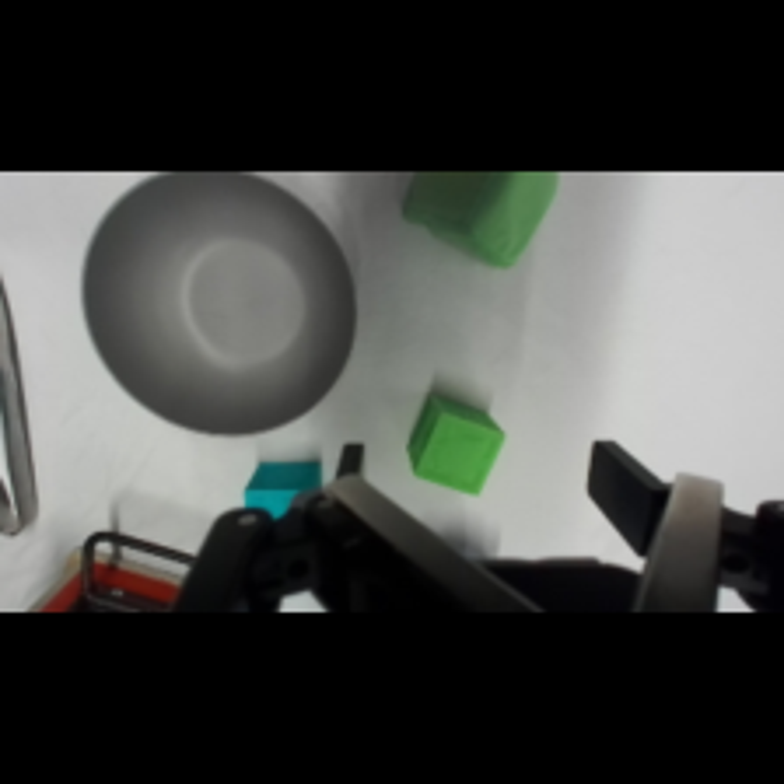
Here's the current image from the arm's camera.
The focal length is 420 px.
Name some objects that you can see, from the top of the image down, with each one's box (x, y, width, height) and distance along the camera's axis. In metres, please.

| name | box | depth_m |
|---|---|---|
| gray bowl | [84, 172, 273, 262] | 0.334 |
| green block | [406, 172, 154, 94] | 0.292 |
| silver metal object | [0, 284, 38, 252] | 0.359 |
| green block | [410, 396, 94, 101] | 0.330 |
| teal block | [245, 462, 77, 56] | 0.332 |

